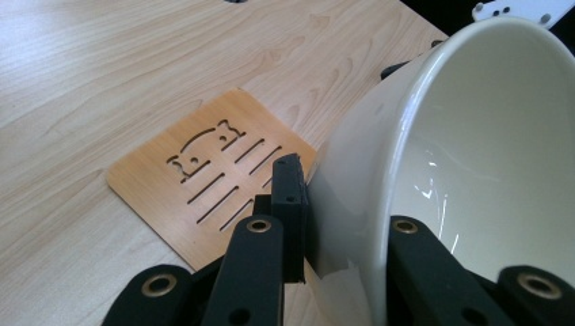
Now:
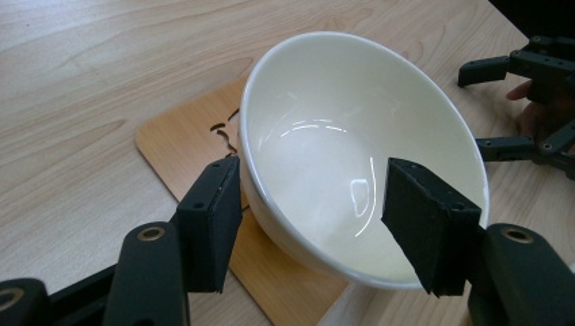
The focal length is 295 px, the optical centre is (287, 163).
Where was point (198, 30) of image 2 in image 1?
[153, 84]
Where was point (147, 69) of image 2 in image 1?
[115, 125]
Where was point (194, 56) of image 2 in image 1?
[152, 107]
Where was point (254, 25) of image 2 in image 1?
[200, 70]
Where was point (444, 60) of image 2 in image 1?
[371, 70]
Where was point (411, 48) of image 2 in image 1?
[341, 65]
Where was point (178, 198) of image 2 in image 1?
[152, 224]
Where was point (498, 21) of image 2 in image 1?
[421, 25]
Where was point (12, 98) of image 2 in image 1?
[11, 167]
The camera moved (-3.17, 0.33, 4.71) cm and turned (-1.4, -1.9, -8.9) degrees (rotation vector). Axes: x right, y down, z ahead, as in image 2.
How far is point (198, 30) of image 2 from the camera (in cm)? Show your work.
Same point in image 1: (153, 84)
Lens distortion: small
With the camera's turn undone = (153, 84) rotated by (1.4, 1.9, 8.9) degrees = (178, 58)
Shift in y = 58 − 30 = 28 px
Pixels from centre = 58 − 163 = -105 px
Depth = (focal length × move down − pixels from centre × move ahead) / shift = (295 × 0.33 − (-105) × 4.71) / 28 = (97.35 − (-494.55)) / 28 = 591.9 / 28 = 21.1 cm
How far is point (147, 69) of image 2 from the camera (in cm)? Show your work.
Same point in image 1: (115, 125)
Lens distortion: small
With the camera's turn undone = (115, 125) rotated by (1.4, 1.9, 8.9) degrees = (135, 93)
Shift in y = 93 − 69 = 24 px
Pixels from centre = 93 − 163 = -70 px
Depth = (focal length × move down − pixels from centre × move ahead) / shift = (295 × 0.33 − (-70) × 4.71) / 24 = (97.35 − (-329.7)) / 24 = 427.05 / 24 = 17.8 cm
